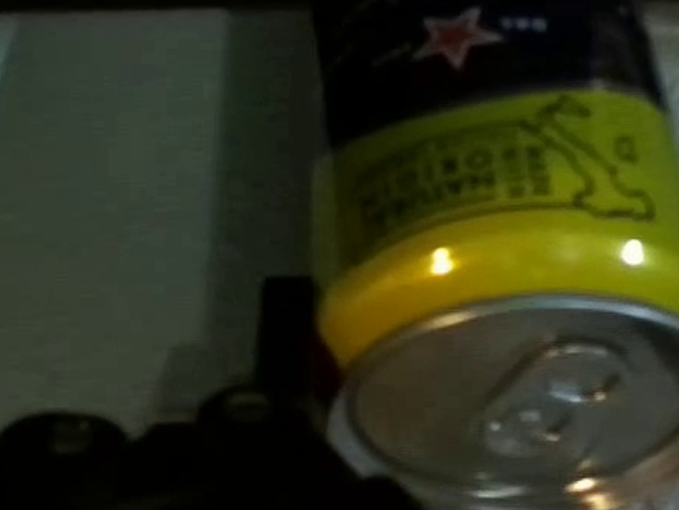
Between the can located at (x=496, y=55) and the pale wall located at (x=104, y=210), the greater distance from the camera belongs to the pale wall.
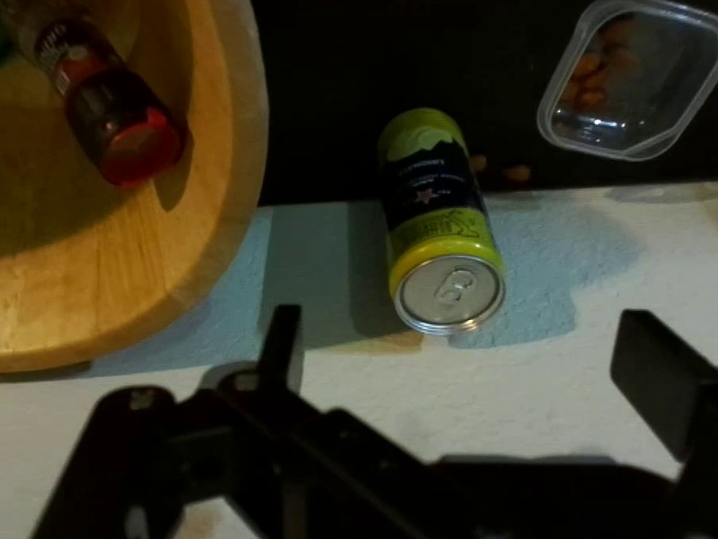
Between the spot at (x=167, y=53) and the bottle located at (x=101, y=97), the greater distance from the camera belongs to the spot at (x=167, y=53).
